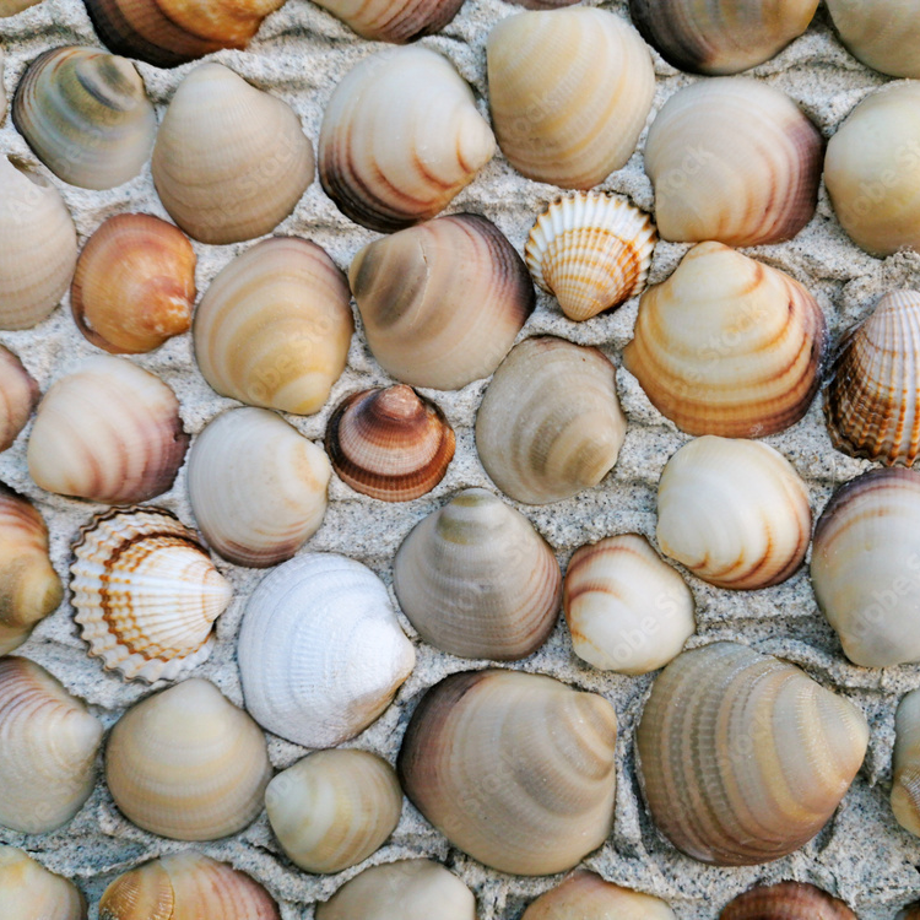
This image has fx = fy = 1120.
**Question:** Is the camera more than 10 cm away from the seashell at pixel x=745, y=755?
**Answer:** Yes

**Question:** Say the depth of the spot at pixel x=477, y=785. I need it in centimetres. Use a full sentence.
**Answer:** In camera coordinates, the spot at pixel x=477, y=785 has a depth of 20 cm.

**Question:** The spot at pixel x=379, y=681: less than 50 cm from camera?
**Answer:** Yes

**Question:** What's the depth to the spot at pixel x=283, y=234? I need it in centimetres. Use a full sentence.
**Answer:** The distance between the lens and the spot at pixel x=283, y=234 is 21 cm.

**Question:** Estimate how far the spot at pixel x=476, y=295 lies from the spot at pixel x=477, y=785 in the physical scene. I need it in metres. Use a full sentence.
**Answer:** As the crow flies, the spot at pixel x=477, y=785 to the spot at pixel x=476, y=295 is 0.09 m.

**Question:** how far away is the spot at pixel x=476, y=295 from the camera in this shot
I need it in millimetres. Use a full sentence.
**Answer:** The z-distance from the camera to the spot at pixel x=476, y=295 is 206 mm.

